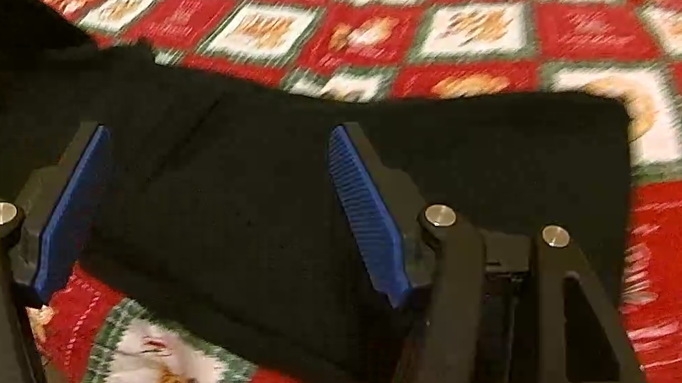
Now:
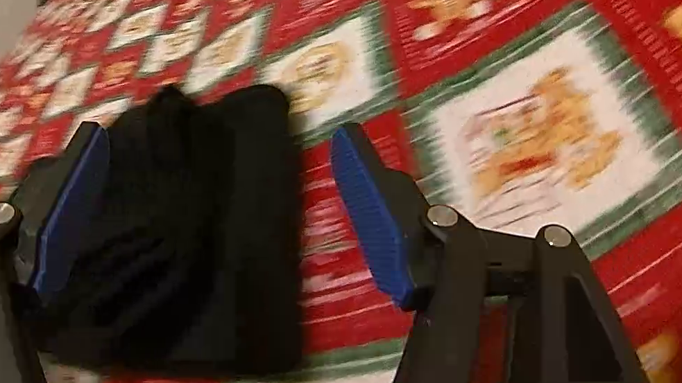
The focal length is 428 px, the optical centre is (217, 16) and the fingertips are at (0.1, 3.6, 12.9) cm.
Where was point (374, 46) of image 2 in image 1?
[675, 110]
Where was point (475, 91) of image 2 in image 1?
out of view
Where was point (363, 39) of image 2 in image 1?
[662, 96]
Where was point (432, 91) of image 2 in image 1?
out of view
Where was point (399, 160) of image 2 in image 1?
out of view
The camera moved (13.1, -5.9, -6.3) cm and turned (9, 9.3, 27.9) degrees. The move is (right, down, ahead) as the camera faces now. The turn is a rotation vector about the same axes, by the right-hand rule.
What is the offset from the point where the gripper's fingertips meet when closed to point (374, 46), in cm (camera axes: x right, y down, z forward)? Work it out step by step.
Same point in image 1: (675, 110)
Lens distortion: too large to triangulate
Depth by eye ≈ 21.5 cm
Right of the camera ≈ 8.3 cm
Down from the camera ≈ 1.6 cm
From the fingertips = (right, down, depth) - fingertips = (8.3, 1.6, 21.5) - (0.1, 3.6, 12.9) = (8.2, -2.0, 8.6) cm
Is that point where the fingertips would close? no
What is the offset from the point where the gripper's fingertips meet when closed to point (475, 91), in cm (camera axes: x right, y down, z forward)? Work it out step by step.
Same point in image 1: out of view, so can't triangulate
Depth by eye ≈ 14.7 cm
Right of the camera ≈ 10.4 cm
Down from the camera ≈ 3.0 cm
From the fingertips = (right, down, depth) - fingertips = (10.4, 3.0, 14.7) - (0.1, 3.6, 12.9) = (10.3, -0.6, 1.8) cm
Is that point where the fingertips would close? no
